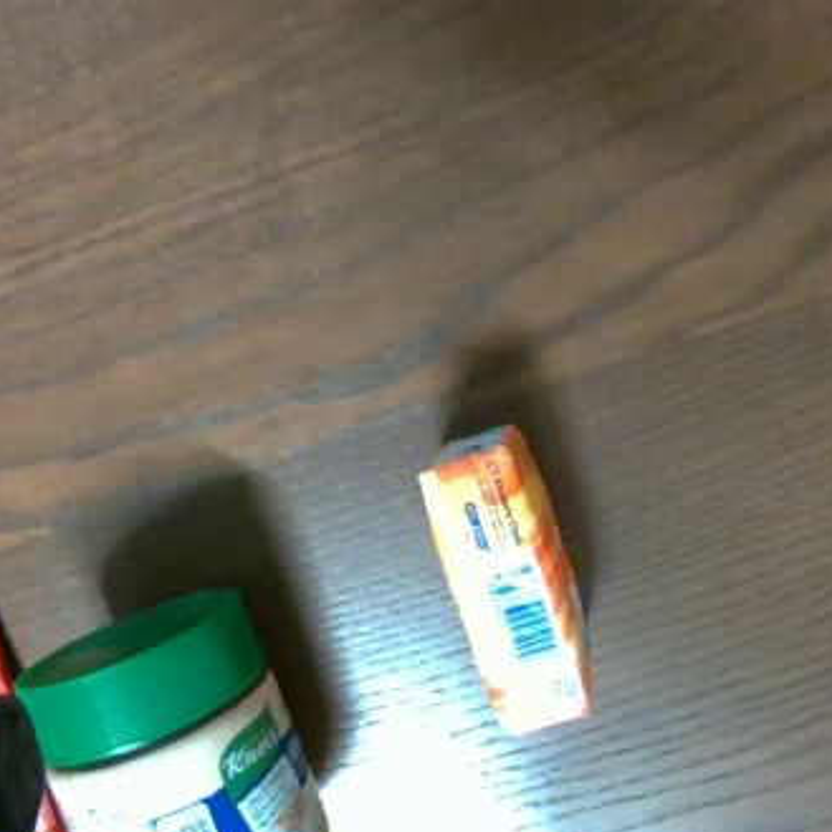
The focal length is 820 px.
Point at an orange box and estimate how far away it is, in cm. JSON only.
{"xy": [494, 522], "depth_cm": 20.6}
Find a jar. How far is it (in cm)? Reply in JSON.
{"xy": [178, 772], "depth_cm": 20.9}
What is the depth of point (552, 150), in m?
0.245
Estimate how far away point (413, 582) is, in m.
0.264
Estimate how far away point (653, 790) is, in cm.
26.7
